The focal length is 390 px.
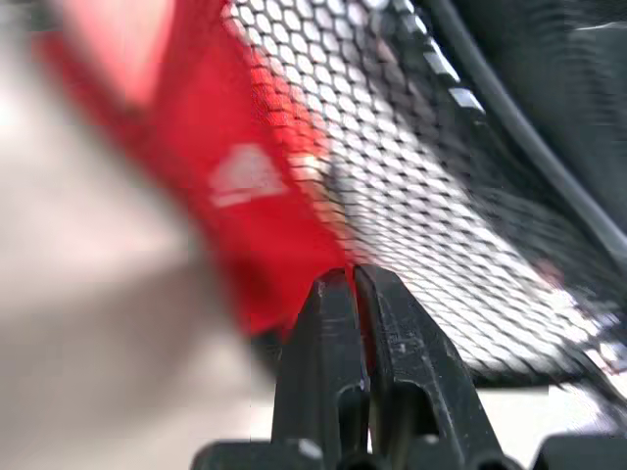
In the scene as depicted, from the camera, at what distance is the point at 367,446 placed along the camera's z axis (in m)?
0.068

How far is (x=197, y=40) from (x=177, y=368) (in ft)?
0.345

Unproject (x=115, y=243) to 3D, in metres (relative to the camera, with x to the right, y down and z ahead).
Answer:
(-0.070, 0.002, 0.135)

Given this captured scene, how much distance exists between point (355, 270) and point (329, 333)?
0.086ft

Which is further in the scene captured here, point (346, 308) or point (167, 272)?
point (167, 272)

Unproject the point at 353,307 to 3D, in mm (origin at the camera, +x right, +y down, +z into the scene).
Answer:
(8, 14, 76)

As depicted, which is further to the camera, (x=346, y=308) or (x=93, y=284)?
(x=93, y=284)

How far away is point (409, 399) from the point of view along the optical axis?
6.3cm

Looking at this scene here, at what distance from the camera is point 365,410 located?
0.209ft

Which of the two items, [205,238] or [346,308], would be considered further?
[205,238]

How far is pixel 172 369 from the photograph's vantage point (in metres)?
0.130

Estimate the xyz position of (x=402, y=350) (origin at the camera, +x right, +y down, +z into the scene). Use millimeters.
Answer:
(15, 19, 66)

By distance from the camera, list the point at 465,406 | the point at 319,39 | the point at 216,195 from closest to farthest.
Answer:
the point at 465,406 < the point at 319,39 < the point at 216,195

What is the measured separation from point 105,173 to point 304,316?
0.350ft

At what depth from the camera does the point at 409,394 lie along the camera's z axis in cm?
6.2

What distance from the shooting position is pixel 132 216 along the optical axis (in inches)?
5.62

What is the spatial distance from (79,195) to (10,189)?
1.9cm

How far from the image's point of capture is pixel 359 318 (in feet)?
0.250

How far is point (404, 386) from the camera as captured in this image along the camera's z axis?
0.062 metres

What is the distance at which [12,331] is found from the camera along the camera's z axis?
4.26 inches

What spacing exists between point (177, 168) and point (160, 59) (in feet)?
0.114

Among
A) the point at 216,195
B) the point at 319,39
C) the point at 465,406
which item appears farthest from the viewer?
the point at 216,195
